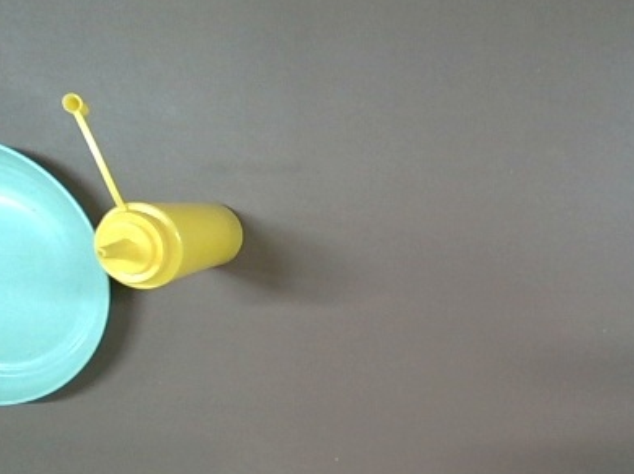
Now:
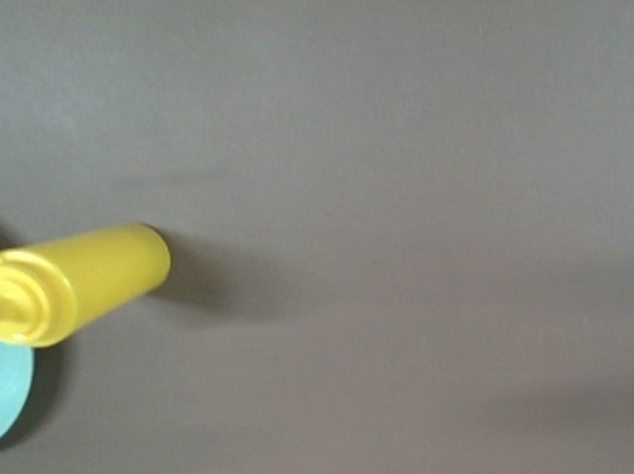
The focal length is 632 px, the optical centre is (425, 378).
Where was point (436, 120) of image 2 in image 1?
[493, 142]
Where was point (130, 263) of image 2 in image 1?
[215, 235]
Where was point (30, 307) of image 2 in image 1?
[147, 250]
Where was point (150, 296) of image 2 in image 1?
[219, 269]
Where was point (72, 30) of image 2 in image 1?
[188, 31]
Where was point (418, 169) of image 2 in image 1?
[472, 182]
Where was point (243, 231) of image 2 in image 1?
[311, 220]
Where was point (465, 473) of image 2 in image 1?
[483, 463]
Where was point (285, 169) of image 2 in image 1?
[356, 170]
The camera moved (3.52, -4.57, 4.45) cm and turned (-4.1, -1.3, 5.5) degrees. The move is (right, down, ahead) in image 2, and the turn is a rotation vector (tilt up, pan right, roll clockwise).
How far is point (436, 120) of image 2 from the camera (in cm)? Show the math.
Same point in image 1: (493, 142)
Lens distortion: small
Without the rotation = (493, 142) rotated by (4.1, 1.3, -5.5) degrees = (484, 82)
Parallax in x = 484 - 436 = 48 px
Pixels from centre = 484 - 425 = 59 px
Depth = (focal length · move right - pixels from centre · move ahead) / parallax = (632 · 3.52 - 59 · 4.45) / 48 = (2224.64 - 262.55) / 48 = 1962.09 / 48 = 40.9 cm
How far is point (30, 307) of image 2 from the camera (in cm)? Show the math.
Same point in image 1: (147, 250)
Lens distortion: small
Without the rotation = (147, 250) rotated by (4.1, 1.3, -5.5) degrees = (147, 231)
Parallax in x = 147 - 30 = 117 px
Pixels from centre = 147 - 425 = -278 px
Depth = (focal length · move right - pixels from centre · move ahead) / parallax = (632 · 3.52 - (-278) · 4.45) / 117 = (2224.64 - (-1237.1)) / 117 = 3461.74 / 117 = 29.6 cm
